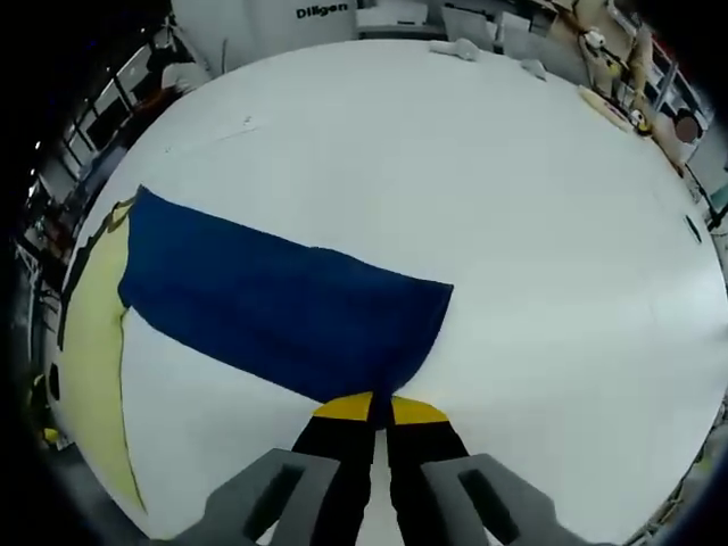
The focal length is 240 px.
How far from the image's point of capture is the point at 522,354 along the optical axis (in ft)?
0.401

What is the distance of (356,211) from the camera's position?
0.166 metres

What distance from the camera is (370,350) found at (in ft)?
0.406

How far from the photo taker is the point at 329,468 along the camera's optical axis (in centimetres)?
5.1

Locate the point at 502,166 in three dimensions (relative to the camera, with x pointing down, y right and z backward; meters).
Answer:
(-0.110, 0.116, -0.182)

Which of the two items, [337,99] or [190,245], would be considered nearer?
[190,245]

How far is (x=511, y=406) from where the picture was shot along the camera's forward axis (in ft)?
0.365

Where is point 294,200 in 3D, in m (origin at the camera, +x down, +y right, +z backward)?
(-0.066, -0.066, -0.174)

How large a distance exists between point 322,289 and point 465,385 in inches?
3.85

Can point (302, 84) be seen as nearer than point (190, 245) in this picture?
No

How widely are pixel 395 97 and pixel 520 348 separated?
31.0 centimetres

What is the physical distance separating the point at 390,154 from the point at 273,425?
0.735 ft

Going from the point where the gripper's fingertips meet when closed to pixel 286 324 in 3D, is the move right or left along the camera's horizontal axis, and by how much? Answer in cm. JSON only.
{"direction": "left", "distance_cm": 6.4}

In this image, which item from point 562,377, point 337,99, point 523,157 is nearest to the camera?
point 562,377

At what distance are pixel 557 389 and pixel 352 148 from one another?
0.253 metres

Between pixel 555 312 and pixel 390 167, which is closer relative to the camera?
pixel 555 312

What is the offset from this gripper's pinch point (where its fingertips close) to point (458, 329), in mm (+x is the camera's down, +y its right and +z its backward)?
(-30, 36, -3)

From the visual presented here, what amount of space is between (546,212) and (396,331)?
0.537 feet

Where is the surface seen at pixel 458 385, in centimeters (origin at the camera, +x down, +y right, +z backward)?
(5.5, 4.5, -11.9)

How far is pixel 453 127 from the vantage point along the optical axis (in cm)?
20.7

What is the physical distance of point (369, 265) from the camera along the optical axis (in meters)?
0.145

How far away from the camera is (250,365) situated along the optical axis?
0.404 ft

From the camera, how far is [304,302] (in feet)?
0.439

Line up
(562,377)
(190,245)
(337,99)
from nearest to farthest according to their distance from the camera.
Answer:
(562,377)
(190,245)
(337,99)

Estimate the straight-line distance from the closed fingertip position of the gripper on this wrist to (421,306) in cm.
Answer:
4.5

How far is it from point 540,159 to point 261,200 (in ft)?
0.927

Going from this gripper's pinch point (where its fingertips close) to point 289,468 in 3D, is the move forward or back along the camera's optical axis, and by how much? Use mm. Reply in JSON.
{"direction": "back", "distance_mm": 78}
